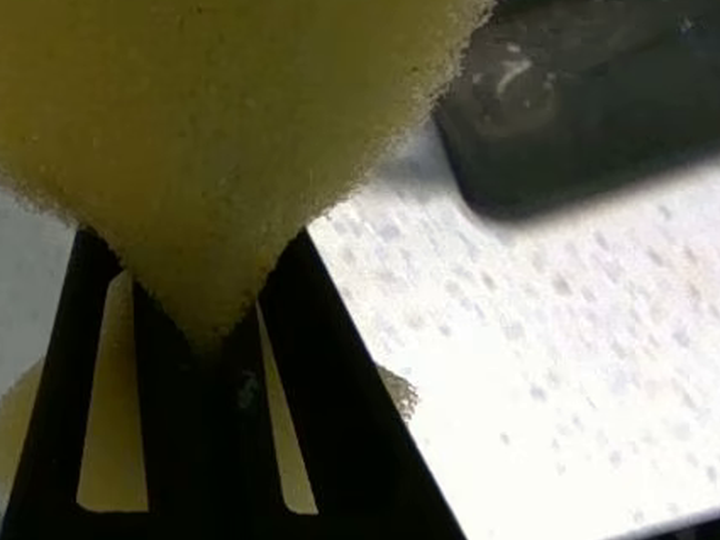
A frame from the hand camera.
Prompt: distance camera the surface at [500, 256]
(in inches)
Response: 12.0

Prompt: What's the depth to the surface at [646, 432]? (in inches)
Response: 12.9

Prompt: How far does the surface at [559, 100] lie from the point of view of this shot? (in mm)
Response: 368

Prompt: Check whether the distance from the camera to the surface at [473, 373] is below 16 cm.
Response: no

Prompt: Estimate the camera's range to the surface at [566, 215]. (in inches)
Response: 12.0

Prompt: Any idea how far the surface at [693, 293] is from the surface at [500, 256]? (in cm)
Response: 5.1

